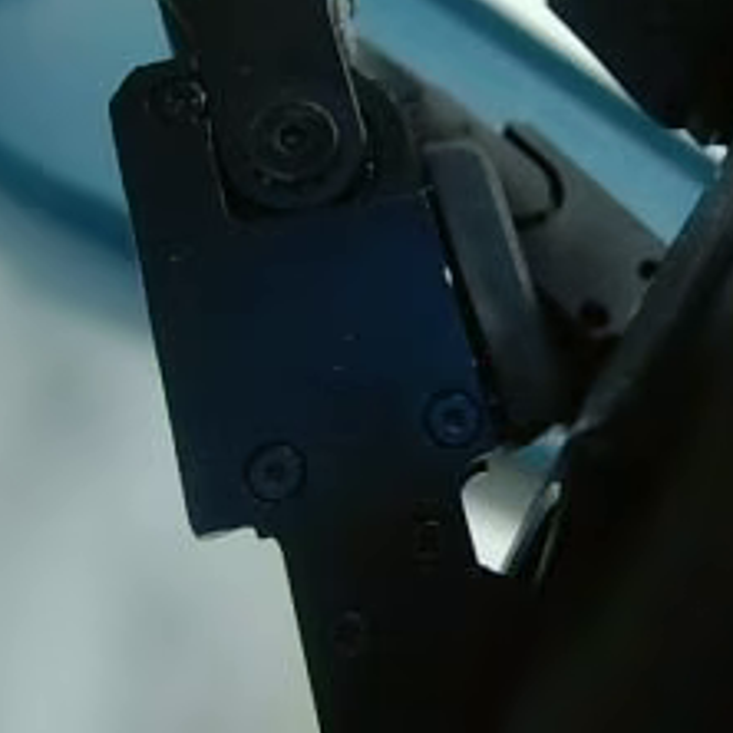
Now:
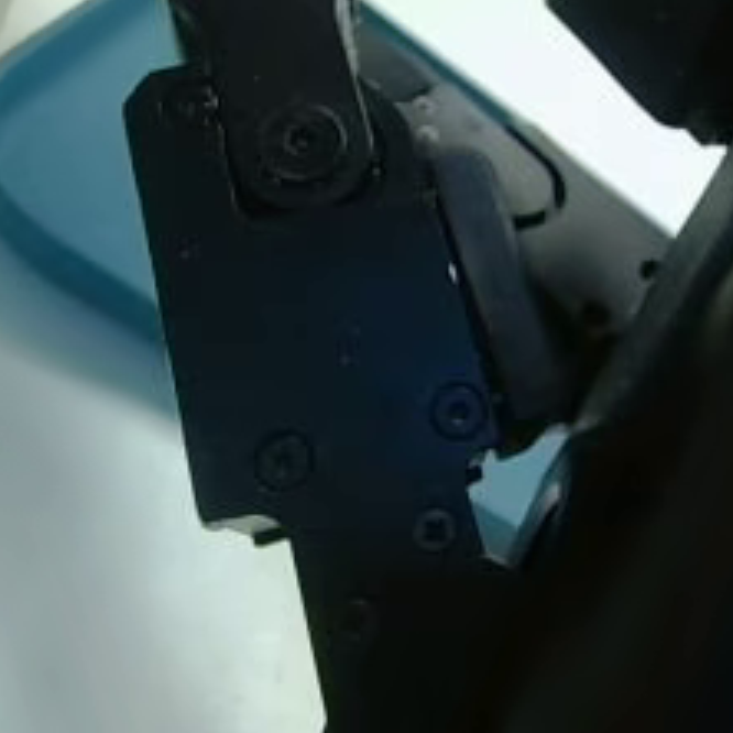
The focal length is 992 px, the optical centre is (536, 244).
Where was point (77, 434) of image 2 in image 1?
[45, 355]
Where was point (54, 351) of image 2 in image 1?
[21, 266]
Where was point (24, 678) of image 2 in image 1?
out of view
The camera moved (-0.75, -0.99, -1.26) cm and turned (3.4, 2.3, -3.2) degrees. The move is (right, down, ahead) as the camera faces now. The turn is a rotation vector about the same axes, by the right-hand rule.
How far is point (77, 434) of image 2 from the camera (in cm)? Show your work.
Same point in image 1: (45, 355)
Lens distortion: small
Corrected for the turn = (45, 355) rotated by (-3.4, -2.3, 3.2) degrees = (-17, 388)
Parallax in x = -17 - 77 = -94 px
Pixels from centre = -17 - 536 = -553 px
Depth = (focal length * move right - pixels from centre * move ahead) / parallax = (992 * (-0.75) - (-553) * (-1.26)) / (-94) = (-744 - 696.78) / (-94) = -1440.78 / (-94) = 15.3 cm
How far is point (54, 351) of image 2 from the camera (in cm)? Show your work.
Same point in image 1: (21, 266)
Lens distortion: small
Corrected for the turn = (21, 266) rotated by (-3.4, -2.3, 3.2) degrees = (-34, 295)
Parallax in x = -34 - 54 = -88 px
Pixels from centre = -34 - 536 = -570 px
Depth = (focal length * move right - pixels from centre * move ahead) / parallax = (992 * (-0.75) - (-570) * (-1.26)) / (-88) = (-744 - 718.2) / (-88) = -1462.2 / (-88) = 16.6 cm
